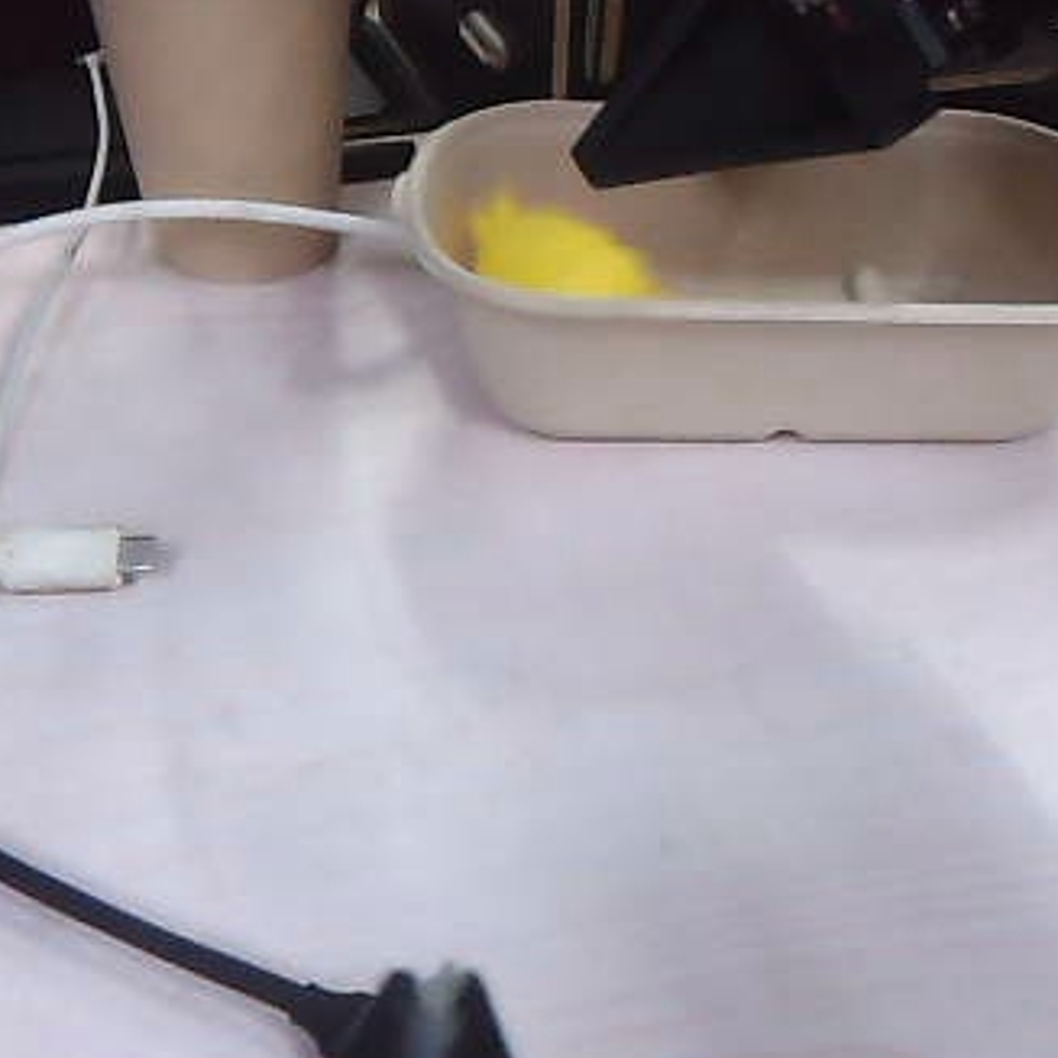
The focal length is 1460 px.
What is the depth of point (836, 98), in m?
0.27
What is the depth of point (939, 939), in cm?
24.6
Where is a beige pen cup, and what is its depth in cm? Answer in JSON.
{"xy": [221, 56], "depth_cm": 36.4}
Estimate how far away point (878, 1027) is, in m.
0.23
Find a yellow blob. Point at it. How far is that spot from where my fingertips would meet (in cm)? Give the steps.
Where the fingertips would meet: at (440, 1022), depth ≈ 9.5 cm
Yellow blob: at (545, 250), depth ≈ 39.0 cm
Forward = object depth − fingertip depth = 39.0 − 9.5 = 29.5 cm
Right of the fingertips ≈ -0.1 cm
Down from the fingertips ≈ -8.7 cm
Distance = √(forward² + right² + down²) = √(29.5² + (-0.1)² + (-8.7)²) = 30.8 cm
